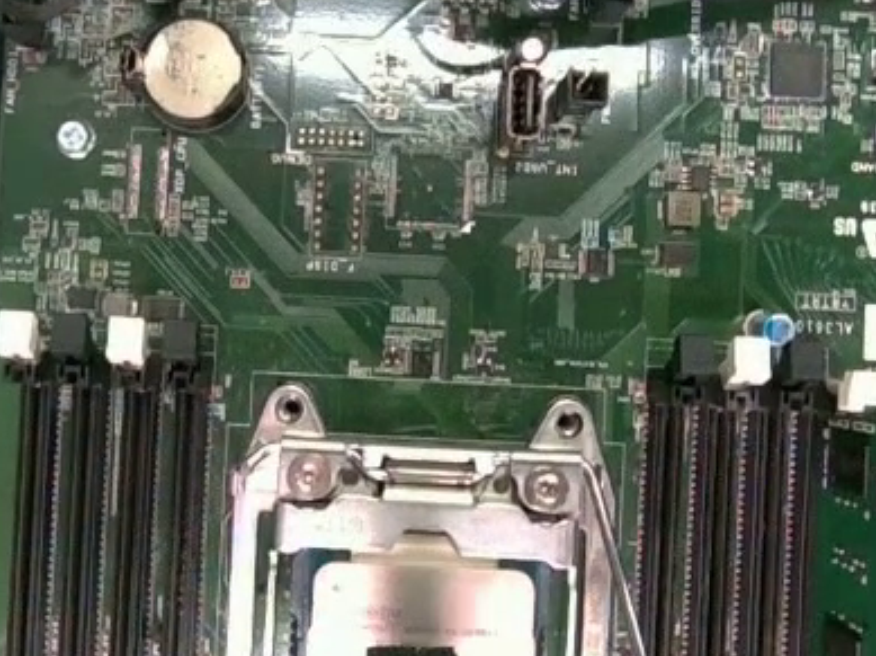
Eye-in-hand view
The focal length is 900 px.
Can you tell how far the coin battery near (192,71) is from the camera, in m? Around 0.18 m.
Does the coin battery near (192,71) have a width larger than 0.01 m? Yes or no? Yes.
